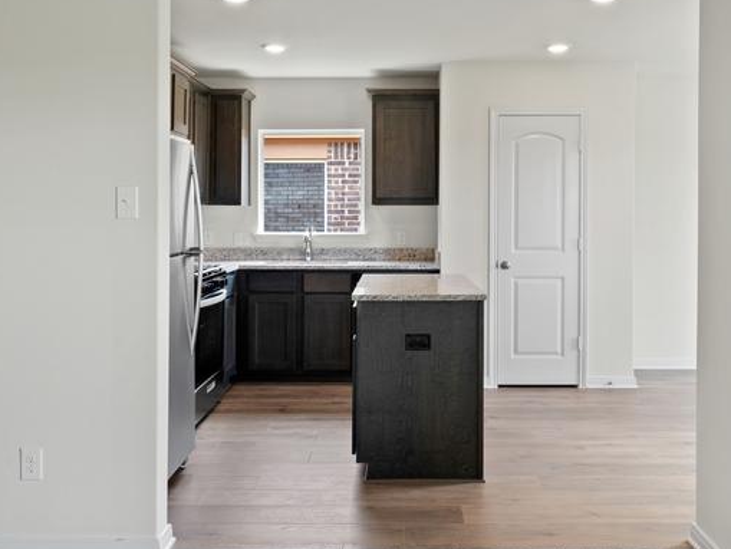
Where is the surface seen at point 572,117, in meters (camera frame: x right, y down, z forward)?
(1.53, -1.16, 5.69)

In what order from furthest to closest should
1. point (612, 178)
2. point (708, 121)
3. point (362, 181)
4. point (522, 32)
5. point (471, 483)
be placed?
1. point (362, 181)
2. point (612, 178)
3. point (522, 32)
4. point (471, 483)
5. point (708, 121)

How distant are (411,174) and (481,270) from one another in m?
1.04

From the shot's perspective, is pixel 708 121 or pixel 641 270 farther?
pixel 641 270

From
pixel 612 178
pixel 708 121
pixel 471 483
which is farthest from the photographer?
pixel 612 178

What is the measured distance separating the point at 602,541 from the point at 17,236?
2.48 metres

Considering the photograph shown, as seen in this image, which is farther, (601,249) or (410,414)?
(601,249)

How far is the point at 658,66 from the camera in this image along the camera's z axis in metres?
5.69

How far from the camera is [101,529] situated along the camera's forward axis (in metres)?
3.06

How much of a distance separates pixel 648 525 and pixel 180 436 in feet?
7.21

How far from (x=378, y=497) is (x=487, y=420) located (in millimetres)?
1511

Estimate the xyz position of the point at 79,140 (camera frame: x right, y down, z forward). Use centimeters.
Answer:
(-103, -49, 296)

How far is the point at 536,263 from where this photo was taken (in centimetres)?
582

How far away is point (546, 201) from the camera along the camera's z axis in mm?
5775

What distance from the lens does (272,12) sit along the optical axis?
4.36m

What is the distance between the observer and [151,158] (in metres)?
2.94

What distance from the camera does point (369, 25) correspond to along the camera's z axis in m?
4.63

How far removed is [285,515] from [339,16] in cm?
265

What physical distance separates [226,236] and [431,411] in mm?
3496

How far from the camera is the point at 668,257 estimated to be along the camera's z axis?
626 cm

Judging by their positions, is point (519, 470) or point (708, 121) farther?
point (519, 470)

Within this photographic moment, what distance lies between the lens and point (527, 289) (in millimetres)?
5829

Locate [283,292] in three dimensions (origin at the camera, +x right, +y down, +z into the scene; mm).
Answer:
(-604, 127, 6115)
